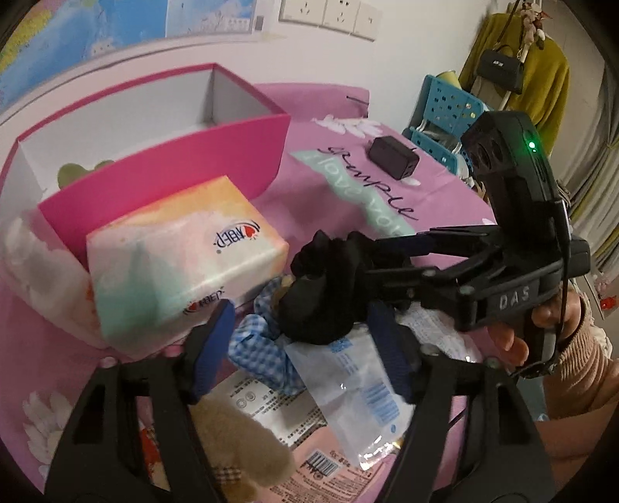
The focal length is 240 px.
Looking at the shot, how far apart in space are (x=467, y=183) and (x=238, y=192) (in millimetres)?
919

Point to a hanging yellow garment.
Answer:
[542, 73]

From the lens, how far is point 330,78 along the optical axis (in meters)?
0.405

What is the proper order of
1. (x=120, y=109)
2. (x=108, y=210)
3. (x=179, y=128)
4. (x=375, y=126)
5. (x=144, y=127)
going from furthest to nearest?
(x=375, y=126) > (x=179, y=128) > (x=144, y=127) > (x=120, y=109) > (x=108, y=210)

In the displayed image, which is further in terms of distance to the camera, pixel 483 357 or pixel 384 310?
pixel 483 357

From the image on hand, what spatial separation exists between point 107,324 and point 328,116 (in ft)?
1.686

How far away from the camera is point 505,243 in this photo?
0.109 meters

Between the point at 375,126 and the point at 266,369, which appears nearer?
the point at 266,369

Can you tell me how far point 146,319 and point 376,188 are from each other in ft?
0.905

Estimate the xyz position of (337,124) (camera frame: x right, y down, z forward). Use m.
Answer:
(0.069, -0.224, 0.404)

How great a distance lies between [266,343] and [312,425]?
0.063 meters

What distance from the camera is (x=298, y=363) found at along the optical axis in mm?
117

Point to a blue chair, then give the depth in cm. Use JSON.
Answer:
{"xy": [444, 112], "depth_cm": 59.4}

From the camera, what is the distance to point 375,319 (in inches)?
3.92

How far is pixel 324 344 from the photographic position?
124mm

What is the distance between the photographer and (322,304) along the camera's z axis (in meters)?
0.127

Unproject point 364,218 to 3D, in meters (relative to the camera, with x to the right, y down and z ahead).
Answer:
(0.069, -0.027, 0.249)

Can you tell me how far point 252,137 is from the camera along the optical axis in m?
0.170

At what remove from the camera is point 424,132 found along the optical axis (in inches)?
27.54

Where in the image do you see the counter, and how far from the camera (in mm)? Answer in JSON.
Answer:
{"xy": [444, 216], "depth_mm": 290}
